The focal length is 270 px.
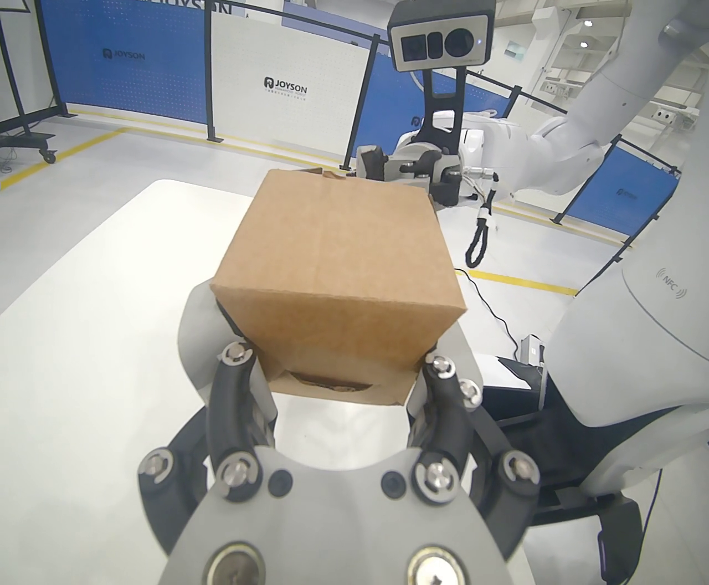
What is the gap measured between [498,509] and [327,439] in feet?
0.816

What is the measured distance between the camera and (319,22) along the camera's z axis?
2153 mm

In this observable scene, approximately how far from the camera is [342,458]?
0.274 meters

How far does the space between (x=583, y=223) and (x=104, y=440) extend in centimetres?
502.0

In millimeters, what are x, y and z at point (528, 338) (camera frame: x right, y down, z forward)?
(1012, 219, 1381)

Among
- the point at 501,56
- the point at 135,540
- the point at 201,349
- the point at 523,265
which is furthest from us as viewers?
the point at 501,56

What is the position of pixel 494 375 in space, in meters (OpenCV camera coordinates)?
(0.442, 0.222, 0.739)

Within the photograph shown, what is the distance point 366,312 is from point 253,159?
2.897m

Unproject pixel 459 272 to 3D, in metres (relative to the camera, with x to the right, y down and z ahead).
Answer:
(0.852, -0.176, 1.858)

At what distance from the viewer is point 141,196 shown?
526mm

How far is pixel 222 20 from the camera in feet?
6.663

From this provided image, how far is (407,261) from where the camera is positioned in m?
0.089

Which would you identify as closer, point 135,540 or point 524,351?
point 135,540

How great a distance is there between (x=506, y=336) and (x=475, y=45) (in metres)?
1.620

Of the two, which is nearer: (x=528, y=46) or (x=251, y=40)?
(x=251, y=40)

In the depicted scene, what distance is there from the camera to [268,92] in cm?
241.4

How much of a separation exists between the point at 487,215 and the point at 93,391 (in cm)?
41.4

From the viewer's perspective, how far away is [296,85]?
7.813 feet

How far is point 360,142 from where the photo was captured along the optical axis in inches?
107.99

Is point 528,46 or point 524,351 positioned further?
point 528,46

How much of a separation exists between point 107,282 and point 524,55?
5423 mm

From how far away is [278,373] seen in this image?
0.381 ft

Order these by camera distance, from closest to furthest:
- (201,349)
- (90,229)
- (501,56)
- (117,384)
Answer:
(201,349)
(117,384)
(90,229)
(501,56)
